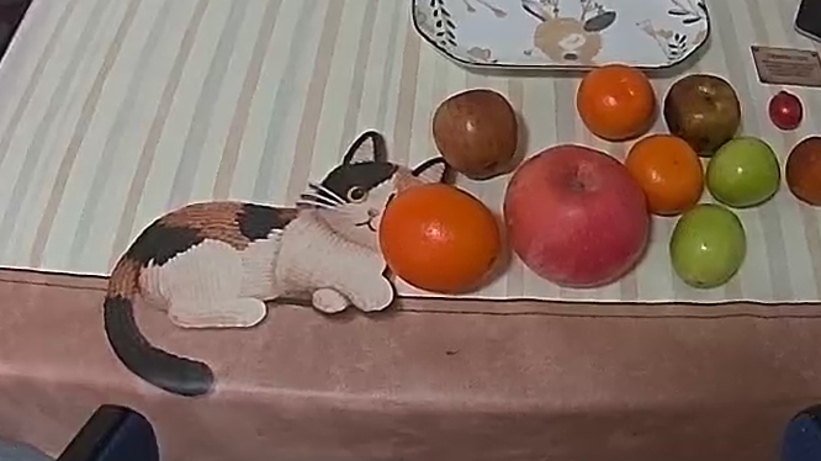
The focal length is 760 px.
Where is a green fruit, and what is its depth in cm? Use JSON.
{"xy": [705, 247], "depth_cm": 51.5}
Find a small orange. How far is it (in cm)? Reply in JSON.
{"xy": [663, 164], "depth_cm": 55.0}
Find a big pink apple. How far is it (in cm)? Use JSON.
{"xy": [575, 208], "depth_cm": 49.6}
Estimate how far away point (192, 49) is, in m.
0.678
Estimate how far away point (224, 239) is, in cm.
56.0
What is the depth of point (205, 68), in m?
0.663
